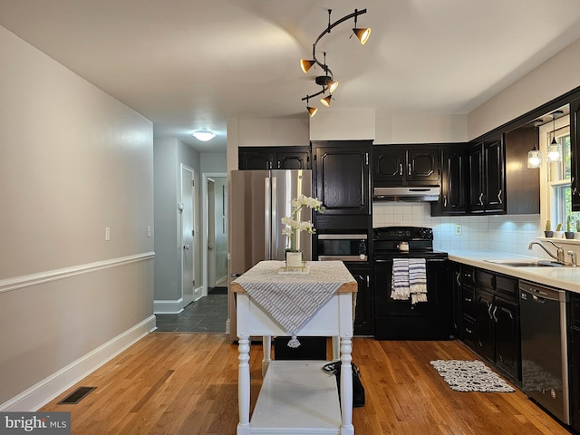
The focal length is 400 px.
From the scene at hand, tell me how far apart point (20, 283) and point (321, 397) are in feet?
6.73

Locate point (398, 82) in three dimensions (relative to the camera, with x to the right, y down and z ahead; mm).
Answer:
(944, -1181, 3506)

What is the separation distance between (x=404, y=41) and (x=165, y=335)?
379 cm

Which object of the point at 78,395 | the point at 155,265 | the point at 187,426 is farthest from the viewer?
the point at 155,265

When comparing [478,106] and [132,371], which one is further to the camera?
[478,106]

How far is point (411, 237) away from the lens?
183 inches

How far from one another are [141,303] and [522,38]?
14.0 ft

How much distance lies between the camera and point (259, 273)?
2477 millimetres

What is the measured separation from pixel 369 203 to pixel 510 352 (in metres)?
1.96

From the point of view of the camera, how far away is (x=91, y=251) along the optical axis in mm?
3475

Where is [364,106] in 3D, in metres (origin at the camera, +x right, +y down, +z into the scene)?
(0.79, -1.18, 4.27)

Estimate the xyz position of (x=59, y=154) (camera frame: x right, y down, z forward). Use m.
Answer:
(-1.74, -0.48, 3.04)

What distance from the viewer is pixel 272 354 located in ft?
12.5

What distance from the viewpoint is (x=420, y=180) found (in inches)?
180

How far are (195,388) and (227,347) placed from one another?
40.5 inches

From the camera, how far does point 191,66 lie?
3107 mm

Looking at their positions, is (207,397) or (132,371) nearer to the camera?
(207,397)

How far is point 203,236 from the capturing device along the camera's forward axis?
693 cm

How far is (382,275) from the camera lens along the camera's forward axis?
4.30m

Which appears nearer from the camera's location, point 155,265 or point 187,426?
point 187,426

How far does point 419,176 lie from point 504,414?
8.70 ft

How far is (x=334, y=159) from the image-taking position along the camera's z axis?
4.40m

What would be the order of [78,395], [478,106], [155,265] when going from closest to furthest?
[78,395] < [478,106] < [155,265]
